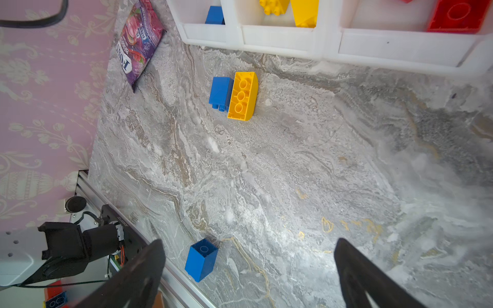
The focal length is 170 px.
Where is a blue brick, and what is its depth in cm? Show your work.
Position in the image: (202, 252)
Endpoints: (187, 256), (214, 264)
Size in pixels = sqrt((214 - 187)^2 + (264 - 256)^2) = 28 px
Physical size ≈ 4.3 cm
Depth = focal length * physical size / size in pixels = 170 * 4.3 / 28 = 26.1 cm
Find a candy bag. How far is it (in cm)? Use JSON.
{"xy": [142, 30], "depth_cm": 36.9}
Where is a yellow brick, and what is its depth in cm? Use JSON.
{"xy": [245, 86], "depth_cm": 25.6}
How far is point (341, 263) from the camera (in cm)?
8.9
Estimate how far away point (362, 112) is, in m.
0.194
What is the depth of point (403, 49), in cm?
14.9
